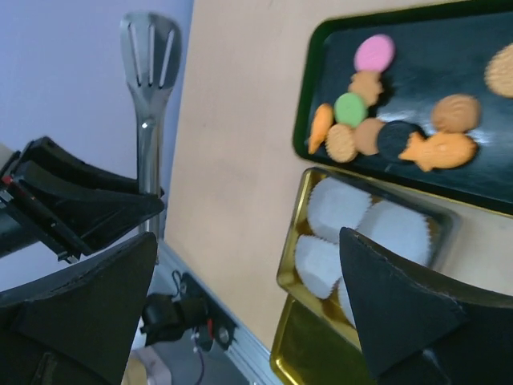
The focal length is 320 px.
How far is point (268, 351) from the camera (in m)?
0.539
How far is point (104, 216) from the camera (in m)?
0.299
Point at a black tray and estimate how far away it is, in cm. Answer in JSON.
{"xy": [446, 42], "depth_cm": 31.2}
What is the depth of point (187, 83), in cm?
70.4
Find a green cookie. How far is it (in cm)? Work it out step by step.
Location: (349, 106)
Endpoints: (337, 122), (362, 97)
Size in the image = sqrt((362 - 337)^2 + (122 - 97)^2) = 35 px
Real size: about 4.1 cm
Depth = focal length * real size / size in the image = 320 * 4.1 / 35 = 37.5 cm
